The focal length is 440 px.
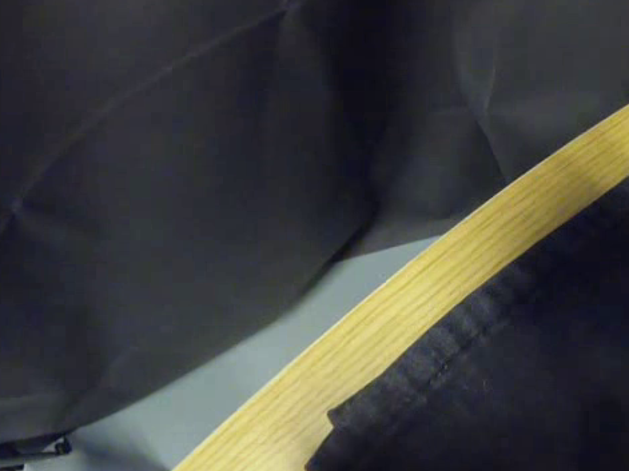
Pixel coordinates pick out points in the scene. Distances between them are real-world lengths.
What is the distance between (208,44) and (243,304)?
0.578 metres

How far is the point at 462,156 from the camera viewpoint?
0.675 meters

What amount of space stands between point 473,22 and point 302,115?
0.813ft

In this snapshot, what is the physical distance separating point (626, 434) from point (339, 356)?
11.7 centimetres

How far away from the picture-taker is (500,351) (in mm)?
136

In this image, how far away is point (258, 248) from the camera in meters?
0.692

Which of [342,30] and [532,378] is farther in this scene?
[342,30]

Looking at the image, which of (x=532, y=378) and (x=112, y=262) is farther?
(x=112, y=262)

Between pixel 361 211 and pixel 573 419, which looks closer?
pixel 573 419

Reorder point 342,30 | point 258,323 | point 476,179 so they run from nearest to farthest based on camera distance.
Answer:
point 342,30
point 476,179
point 258,323

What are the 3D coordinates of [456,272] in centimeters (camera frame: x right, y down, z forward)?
(5.4, 1.6, 15.6)

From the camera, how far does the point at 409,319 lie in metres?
0.155

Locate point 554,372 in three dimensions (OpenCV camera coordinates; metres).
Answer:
(0.084, 0.055, 0.126)

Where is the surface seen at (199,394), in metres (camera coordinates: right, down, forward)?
(-0.311, 0.415, 0.980)

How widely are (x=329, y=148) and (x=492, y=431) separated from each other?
503 mm

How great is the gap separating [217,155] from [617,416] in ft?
1.574

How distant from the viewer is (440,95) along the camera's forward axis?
57.4 cm

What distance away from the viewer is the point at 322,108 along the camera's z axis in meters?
0.514

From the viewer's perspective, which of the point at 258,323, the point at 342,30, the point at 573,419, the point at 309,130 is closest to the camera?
the point at 573,419

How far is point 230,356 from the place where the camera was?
3.190 ft

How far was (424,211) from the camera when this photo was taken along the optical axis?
31.42 inches

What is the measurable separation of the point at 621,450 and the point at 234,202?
0.536 m

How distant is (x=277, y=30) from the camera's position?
393 mm
